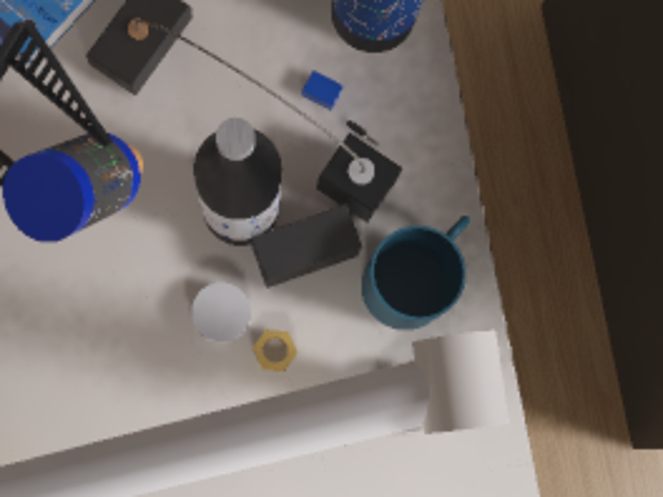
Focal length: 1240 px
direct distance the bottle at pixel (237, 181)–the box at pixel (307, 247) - 17.6 centimeters.
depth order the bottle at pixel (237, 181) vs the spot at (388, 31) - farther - The spot at (388, 31).
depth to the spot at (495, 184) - 215.7 centimeters.
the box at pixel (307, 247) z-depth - 117.4 centimeters.
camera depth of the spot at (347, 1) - 117.3 centimeters.
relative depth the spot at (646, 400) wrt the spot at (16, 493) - 115.8 centimeters.
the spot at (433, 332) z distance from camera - 123.6 centimeters.
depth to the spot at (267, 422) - 78.9 centimeters.
